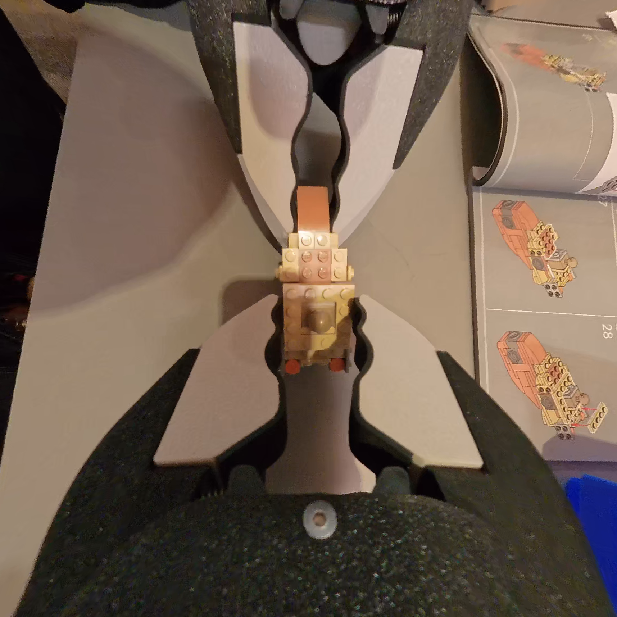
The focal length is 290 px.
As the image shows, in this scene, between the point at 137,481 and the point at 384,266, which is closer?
the point at 137,481

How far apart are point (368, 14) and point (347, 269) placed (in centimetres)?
9.0

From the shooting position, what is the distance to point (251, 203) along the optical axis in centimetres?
19.8

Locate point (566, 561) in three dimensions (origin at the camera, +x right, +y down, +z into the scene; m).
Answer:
(0.043, 0.043, 0.045)

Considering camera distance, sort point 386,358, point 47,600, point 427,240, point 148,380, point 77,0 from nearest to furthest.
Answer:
1. point 47,600
2. point 386,358
3. point 148,380
4. point 427,240
5. point 77,0

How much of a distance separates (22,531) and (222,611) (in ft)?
0.660

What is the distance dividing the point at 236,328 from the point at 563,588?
0.317ft

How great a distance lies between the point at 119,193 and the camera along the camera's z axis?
196 mm

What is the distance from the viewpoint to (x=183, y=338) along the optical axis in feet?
0.591

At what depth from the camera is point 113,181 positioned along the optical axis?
0.197m

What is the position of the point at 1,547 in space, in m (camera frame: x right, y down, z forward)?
(-0.163, 0.127, 0.156)

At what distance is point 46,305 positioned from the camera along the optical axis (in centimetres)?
18.1

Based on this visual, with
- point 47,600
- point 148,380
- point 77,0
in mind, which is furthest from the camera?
point 77,0

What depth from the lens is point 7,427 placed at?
168mm

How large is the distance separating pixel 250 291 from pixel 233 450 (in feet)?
0.434

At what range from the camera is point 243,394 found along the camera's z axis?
0.077 meters

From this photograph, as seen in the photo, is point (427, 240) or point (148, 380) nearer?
point (148, 380)

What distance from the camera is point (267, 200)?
14.0 cm

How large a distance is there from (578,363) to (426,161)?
171 mm

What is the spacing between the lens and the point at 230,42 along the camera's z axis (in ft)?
0.343

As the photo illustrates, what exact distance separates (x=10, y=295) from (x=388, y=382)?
0.757 feet

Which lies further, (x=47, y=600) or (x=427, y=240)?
(x=427, y=240)

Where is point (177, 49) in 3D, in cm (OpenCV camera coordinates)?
(-9.2, -18.3, 21.7)
